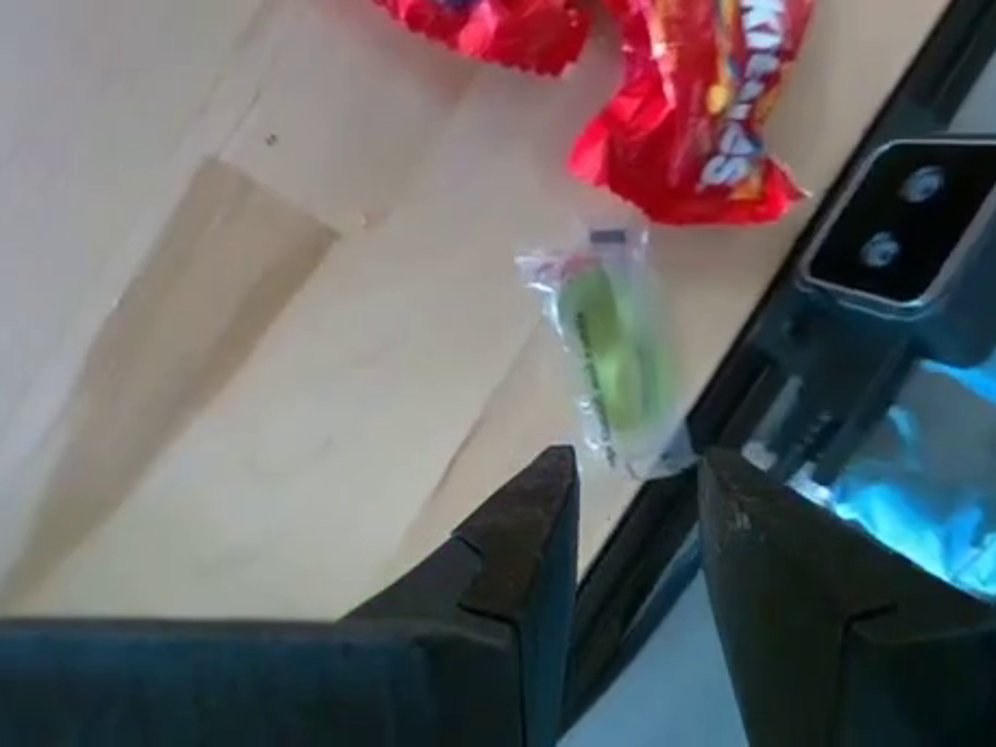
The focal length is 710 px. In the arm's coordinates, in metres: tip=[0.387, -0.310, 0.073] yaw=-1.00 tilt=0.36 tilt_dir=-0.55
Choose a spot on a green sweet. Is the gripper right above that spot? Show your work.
Green sweet: pixel (615, 364)
Spot straight below the gripper: (523, 380)
Gap right in the picture ≈ 0.025 m
Gap up in the picture ≈ 0.003 m
Picture right, in the arm's axes = (cos(yaw), sin(yaw)) = (cos(-1.00), sin(-1.00)) = (0.540, -0.841)
Picture up, in the arm's axes = (-sin(yaw), cos(yaw)) = (0.841, 0.540)
Move = gap right × picture right + gap up × picture up = 0.025 × (0.540, -0.841) + 0.003 × (0.841, 0.540) = (0.016, -0.019) m
Target = tip + move = (0.387, -0.310) + (0.016, -0.019) = (0.403, -0.329) m
Distance to move = √(0.016² + (-0.019)²) = 0.025 m
Lined up (within 0.02 m)? 0.025 ≥ 0.02, so no
